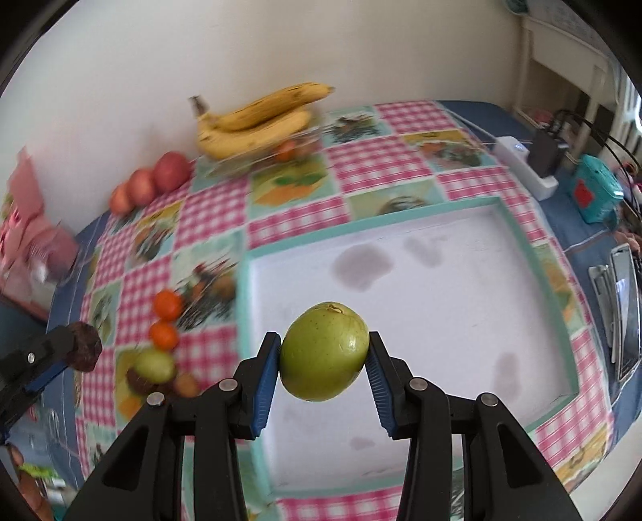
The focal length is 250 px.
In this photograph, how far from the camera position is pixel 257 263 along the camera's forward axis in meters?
0.257

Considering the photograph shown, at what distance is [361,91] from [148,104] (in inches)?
16.63

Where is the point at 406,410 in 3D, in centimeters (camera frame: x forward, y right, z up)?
(6.6, 2.7, -4.3)

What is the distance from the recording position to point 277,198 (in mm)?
306

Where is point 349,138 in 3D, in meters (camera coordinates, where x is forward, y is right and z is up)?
(0.357, 0.048, 0.225)

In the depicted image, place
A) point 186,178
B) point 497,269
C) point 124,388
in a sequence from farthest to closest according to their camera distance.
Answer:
1. point 186,178
2. point 124,388
3. point 497,269

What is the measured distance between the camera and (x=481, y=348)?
181 millimetres

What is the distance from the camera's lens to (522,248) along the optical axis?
19.5cm

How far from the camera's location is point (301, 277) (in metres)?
0.250

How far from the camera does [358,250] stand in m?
0.251

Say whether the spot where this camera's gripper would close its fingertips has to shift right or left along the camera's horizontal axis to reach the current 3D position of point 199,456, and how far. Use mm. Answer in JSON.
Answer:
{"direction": "left", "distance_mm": 31}

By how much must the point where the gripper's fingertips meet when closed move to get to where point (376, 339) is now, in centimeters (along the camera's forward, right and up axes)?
(-2.5, 2.4, 0.8)

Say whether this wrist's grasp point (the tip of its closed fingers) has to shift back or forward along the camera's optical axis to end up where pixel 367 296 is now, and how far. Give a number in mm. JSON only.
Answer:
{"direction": "forward", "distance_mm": 98}

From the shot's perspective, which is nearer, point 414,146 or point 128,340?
point 128,340

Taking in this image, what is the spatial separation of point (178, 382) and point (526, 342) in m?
0.347

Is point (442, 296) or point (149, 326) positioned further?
point (149, 326)

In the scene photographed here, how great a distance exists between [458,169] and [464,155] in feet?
0.142

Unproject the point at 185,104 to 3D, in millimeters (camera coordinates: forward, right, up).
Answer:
(334, -258, 327)

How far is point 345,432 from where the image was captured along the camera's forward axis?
175 millimetres

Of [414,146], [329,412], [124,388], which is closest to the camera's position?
[329,412]

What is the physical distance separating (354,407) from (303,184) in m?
0.267

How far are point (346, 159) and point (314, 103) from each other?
11.8 cm

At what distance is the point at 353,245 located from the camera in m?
0.255

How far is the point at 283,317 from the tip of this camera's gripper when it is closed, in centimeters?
11.1

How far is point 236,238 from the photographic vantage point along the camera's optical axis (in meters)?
0.293

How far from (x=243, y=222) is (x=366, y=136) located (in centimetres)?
24.1

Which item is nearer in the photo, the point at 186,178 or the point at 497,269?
the point at 497,269
